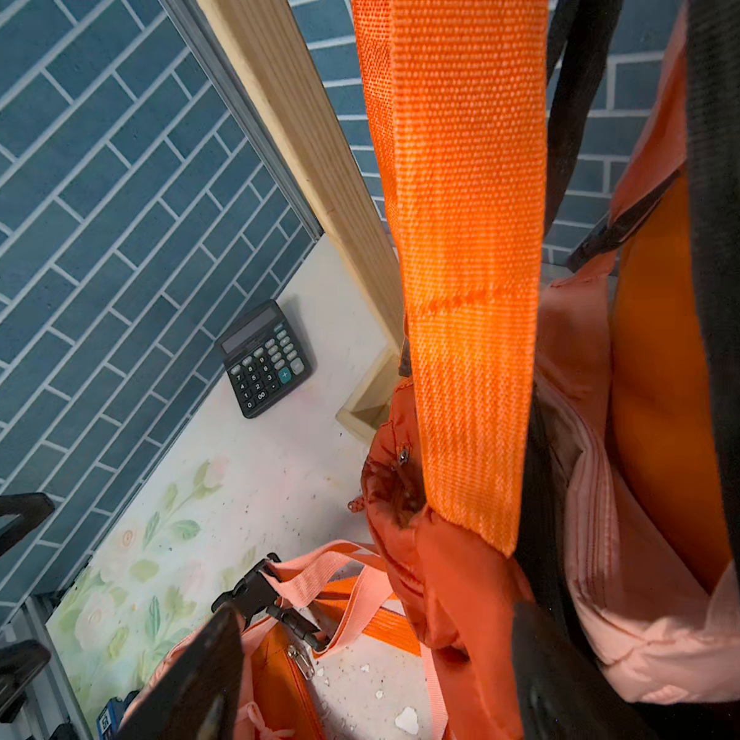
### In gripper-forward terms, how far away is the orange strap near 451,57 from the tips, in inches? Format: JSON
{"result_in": 1.5}

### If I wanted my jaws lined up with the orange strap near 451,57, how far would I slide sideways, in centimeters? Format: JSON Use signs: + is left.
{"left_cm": -1.6}

